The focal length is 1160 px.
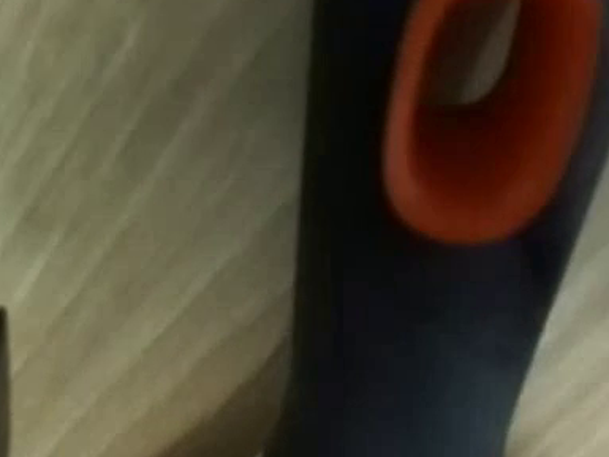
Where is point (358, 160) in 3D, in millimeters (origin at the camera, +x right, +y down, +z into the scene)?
(6, -8, 143)

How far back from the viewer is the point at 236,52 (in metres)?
0.158

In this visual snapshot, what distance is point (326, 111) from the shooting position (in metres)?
0.142

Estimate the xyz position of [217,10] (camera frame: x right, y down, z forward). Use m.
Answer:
(-0.012, -0.029, 0.153)

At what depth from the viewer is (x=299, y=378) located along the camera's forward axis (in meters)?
0.172

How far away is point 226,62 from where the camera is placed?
159mm

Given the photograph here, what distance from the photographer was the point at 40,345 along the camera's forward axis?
19.7 cm

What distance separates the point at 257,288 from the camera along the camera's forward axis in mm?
188

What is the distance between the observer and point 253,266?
18.5 centimetres

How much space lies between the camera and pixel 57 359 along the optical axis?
20.0 centimetres

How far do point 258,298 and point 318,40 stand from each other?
63 mm

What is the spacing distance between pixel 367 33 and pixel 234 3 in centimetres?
2.7

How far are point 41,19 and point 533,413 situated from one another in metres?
0.111

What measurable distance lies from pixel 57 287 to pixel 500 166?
8.0cm

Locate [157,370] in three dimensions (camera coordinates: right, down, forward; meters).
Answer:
(-0.026, 0.025, 0.202)

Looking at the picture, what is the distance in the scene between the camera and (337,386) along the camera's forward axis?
167 mm
